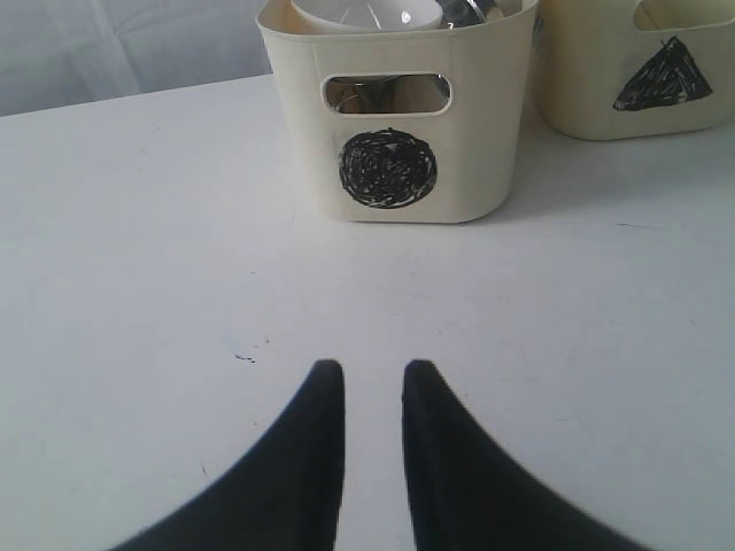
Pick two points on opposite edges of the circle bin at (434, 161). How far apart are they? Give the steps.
Physical span ≈ 16.0 cm
Opposite edges: (284, 111), (520, 111)
Span in pixels = 520 - 284 = 236 px
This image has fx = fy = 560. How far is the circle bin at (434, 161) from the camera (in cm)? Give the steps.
Depth = focal length · physical span / span in pixels = 560 · 16.0 / 236 = 38.0 cm
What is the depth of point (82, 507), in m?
0.28
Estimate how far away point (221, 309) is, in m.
0.39
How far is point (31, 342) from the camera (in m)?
0.38
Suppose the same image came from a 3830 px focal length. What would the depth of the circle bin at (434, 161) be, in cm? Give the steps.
Depth = focal length · physical span / span in pixels = 3830 · 16.0 / 236 = 259.7 cm
